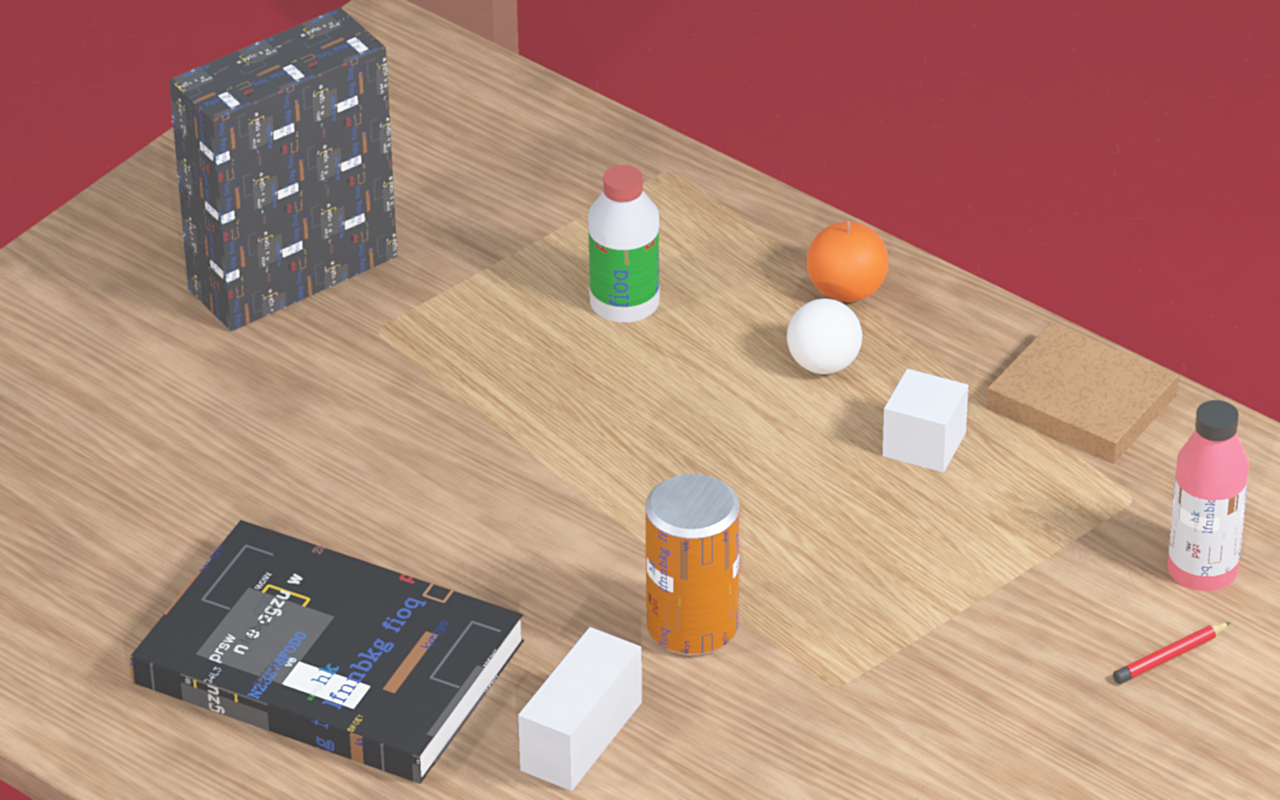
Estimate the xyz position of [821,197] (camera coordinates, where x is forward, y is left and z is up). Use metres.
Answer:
(5.288, -0.201, 0.224)

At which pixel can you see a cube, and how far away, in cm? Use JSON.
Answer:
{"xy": [925, 420], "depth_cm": 352.2}

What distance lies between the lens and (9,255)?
3.749 m

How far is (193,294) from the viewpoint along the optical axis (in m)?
3.709

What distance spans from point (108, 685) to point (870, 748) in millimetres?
542

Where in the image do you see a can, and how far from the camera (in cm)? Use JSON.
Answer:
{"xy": [692, 564], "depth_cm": 334.0}

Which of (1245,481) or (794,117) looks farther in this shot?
(794,117)

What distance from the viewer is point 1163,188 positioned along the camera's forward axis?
17.373ft

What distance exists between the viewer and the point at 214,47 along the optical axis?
550.6 cm

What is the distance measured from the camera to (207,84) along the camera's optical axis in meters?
3.574

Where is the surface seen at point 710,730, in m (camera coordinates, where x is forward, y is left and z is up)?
(3.347, -0.049, -0.232)

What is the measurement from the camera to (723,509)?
10.954 ft

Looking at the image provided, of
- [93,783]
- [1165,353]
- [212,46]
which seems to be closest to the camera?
[93,783]

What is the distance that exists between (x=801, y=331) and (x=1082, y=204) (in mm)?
1722

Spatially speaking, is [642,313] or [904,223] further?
[904,223]

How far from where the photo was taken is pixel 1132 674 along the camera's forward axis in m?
3.376

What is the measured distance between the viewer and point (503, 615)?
3398mm

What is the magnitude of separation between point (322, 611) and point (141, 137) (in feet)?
6.740

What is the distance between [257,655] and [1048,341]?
26.51 inches
